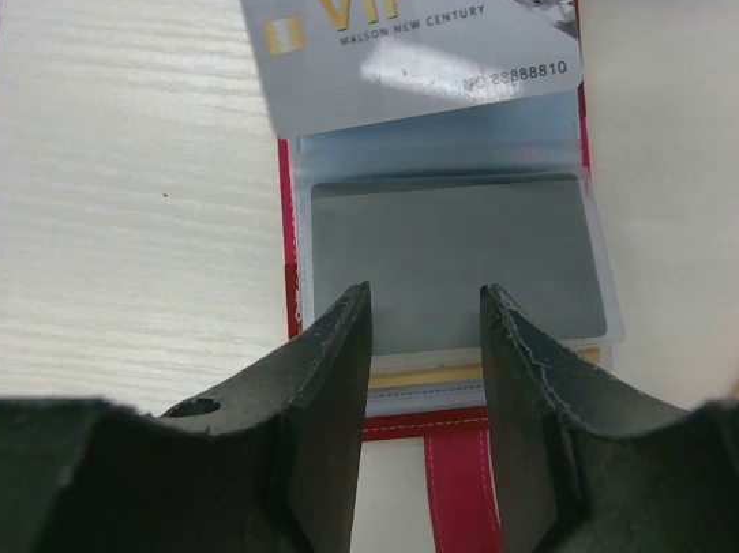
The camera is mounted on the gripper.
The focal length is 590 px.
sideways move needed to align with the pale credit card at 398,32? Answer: left by 0.6 cm
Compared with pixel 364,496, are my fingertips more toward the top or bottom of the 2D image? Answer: top
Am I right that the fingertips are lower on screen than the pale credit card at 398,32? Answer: yes
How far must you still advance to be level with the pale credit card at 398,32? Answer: 4.7 cm
